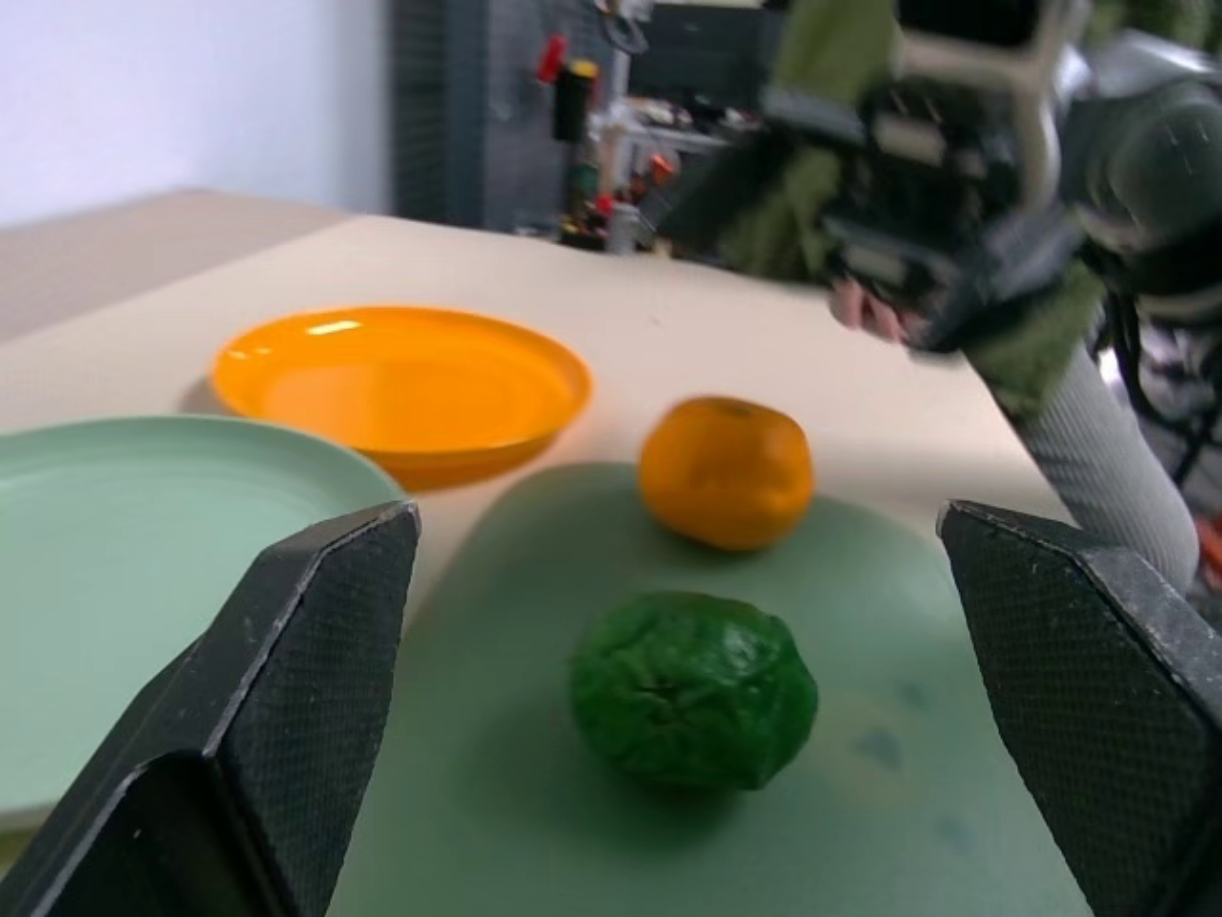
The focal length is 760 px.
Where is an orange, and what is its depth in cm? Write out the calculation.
Pixel: (728, 470)
Endpoints: (643, 448), (811, 498)
Size in pixels = sqrt((811 - 643)^2 + (498 - 448)^2) = 175 px
Actual size: about 7.1 cm
Distance = focal length * actual size / size in pixels = 760 * 7.1 / 175 = 30.8 cm
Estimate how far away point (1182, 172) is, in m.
0.28
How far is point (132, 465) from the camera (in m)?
0.30
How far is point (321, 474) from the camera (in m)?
0.31
